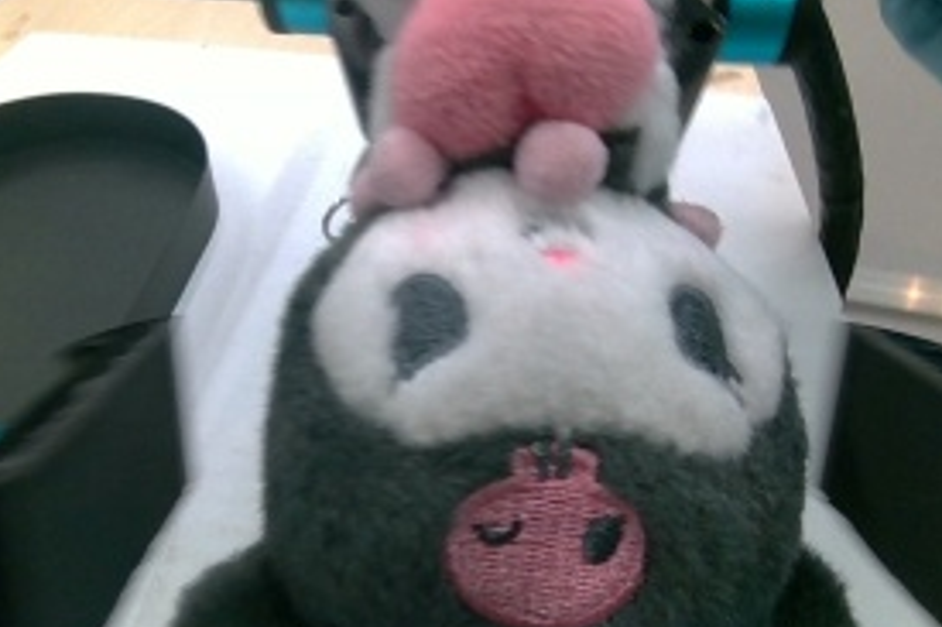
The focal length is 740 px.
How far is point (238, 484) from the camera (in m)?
0.271
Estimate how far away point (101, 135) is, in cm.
40.8
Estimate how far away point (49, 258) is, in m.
0.351
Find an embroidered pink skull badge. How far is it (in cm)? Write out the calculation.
Position in the image: (542, 532)
Opposite edges: (488, 487), (614, 613)
Size in pixels = sqrt((614 - 488)**2 + (613 - 487)**2) = 178 px
True size ~ 1.5 cm
Distance from the camera = focal length * true size / size in pixels = 740 * 1.5 / 178 = 6.2 cm
